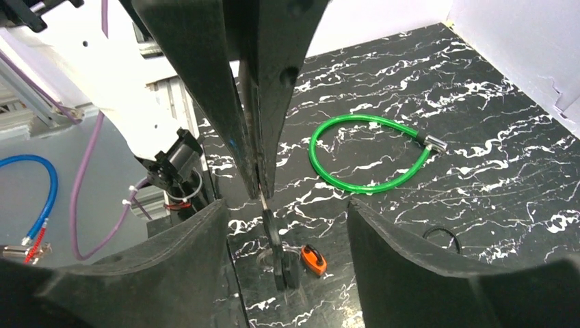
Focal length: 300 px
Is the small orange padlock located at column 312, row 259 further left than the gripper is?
no

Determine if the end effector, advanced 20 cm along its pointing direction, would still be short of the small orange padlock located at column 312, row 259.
no

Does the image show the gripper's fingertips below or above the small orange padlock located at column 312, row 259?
above

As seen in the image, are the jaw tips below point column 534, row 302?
no

